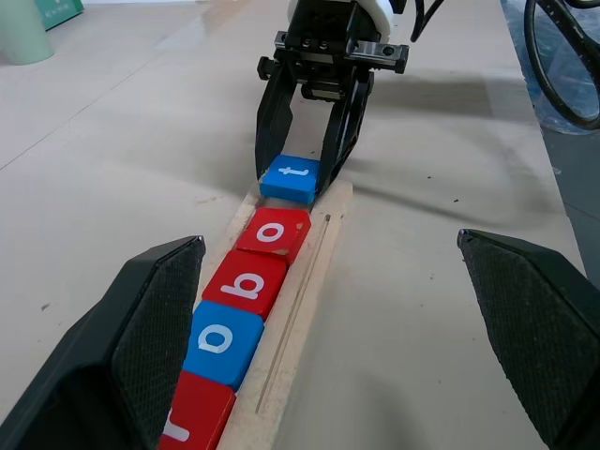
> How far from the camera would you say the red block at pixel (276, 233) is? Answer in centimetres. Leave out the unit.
19.0
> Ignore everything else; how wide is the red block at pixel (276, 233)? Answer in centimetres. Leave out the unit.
3.1
